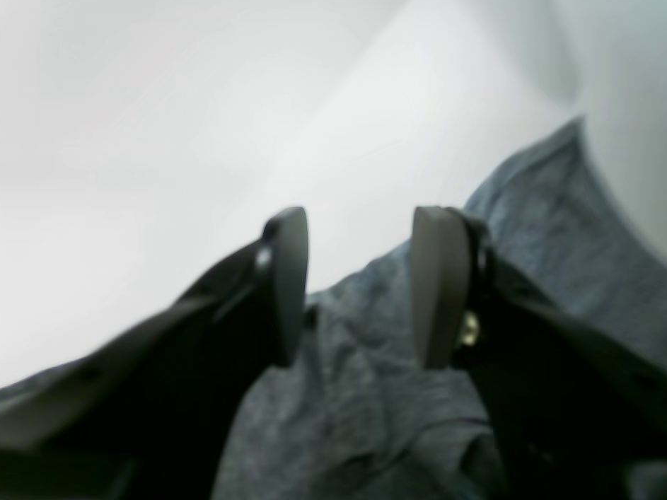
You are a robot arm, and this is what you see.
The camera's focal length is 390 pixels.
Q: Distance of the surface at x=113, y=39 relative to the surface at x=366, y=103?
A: 13.5 cm.
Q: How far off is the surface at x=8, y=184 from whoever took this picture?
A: 17.2 cm.
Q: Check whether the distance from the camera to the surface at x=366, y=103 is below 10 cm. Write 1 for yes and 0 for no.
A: 0
